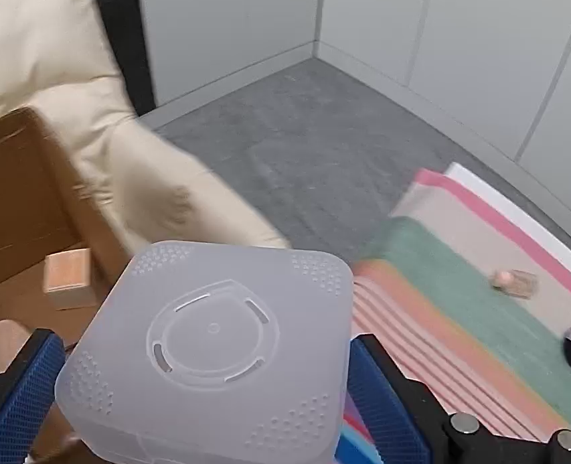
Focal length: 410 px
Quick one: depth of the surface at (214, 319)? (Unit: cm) I'd say 12.0cm.
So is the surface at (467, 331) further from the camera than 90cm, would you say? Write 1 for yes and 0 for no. 0
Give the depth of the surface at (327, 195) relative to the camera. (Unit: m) Maybe 1.128m.
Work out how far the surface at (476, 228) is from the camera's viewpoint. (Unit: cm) I'd estimate 50.2cm.
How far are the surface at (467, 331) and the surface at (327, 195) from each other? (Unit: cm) Roughly 74.9cm in a straight line.
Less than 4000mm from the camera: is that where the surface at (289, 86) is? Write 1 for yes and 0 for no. 1
